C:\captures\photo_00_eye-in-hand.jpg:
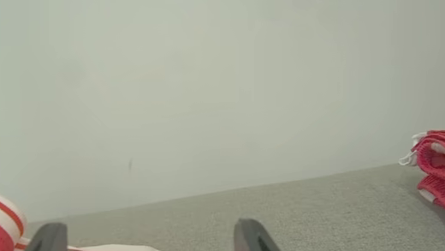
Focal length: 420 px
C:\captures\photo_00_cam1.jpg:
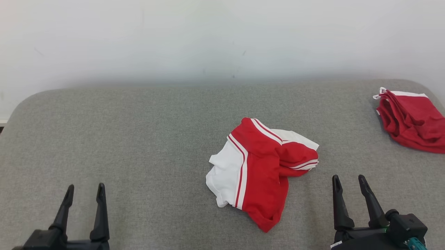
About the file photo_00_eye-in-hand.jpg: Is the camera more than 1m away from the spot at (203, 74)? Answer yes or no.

no

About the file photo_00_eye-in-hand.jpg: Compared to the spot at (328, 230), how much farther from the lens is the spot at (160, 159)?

around 0.279m

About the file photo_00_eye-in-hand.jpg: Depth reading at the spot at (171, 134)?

around 0.627m

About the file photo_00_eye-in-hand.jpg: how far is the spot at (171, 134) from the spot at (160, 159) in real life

around 0.041m

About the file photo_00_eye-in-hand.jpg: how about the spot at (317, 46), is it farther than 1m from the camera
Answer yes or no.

no

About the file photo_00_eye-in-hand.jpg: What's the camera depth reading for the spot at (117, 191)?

around 0.639m

